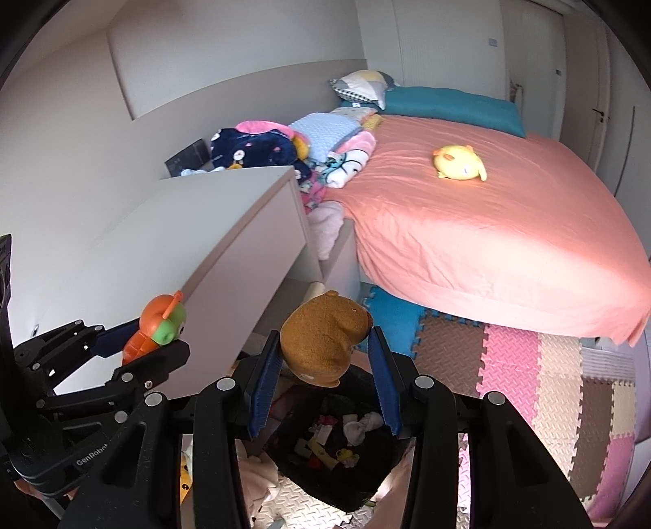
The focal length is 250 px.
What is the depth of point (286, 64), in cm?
96.3
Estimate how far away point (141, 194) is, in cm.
55.4
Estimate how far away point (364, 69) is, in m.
1.937
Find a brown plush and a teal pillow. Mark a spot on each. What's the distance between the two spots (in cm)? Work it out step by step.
Brown plush: at (320, 335), depth ≈ 10.4 cm
Teal pillow: at (414, 101), depth ≈ 138.2 cm
Offset across the image ≈ 139.7 cm
Depth offset = 138.2 − 10.4 = 127.8 cm
Straight-line distance = √(offset across the image² + depth offset²) = √(139.7² + 127.8²) = 189.3 cm
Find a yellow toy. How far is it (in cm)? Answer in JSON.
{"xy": [457, 162], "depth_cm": 76.4}
